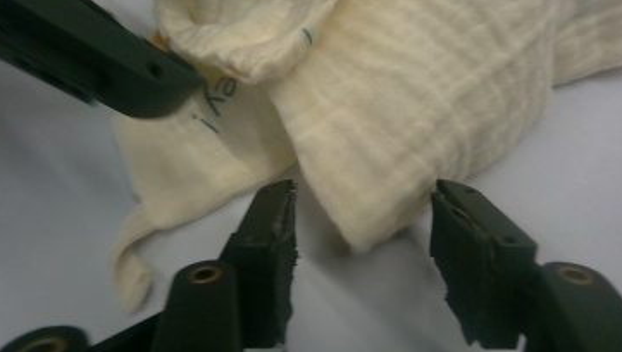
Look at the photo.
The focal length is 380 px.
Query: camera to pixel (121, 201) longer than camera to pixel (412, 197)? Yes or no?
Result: Yes.
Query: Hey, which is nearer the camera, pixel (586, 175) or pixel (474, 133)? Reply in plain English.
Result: Pixel (474, 133) is closer to the camera.
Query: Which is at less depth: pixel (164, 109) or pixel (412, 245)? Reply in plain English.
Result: Pixel (164, 109) is closer.
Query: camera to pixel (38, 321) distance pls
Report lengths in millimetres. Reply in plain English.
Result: 118 mm from the camera.
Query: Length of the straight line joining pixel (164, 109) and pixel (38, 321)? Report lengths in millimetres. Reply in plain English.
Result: It comes to 81 mm.
